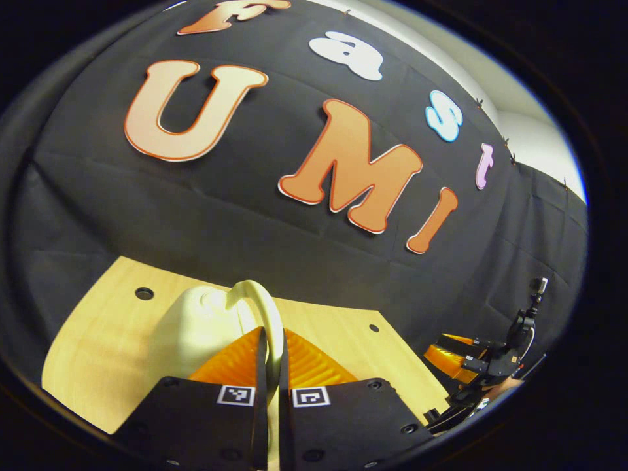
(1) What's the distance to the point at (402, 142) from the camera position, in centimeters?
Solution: 55.3 cm
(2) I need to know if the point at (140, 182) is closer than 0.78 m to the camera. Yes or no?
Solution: Yes
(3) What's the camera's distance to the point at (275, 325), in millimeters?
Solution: 116 mm
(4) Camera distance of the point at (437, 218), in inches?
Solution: 29.0 in
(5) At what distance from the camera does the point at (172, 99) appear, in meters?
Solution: 0.319 m
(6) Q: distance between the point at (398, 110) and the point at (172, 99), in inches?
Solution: 24.7 in
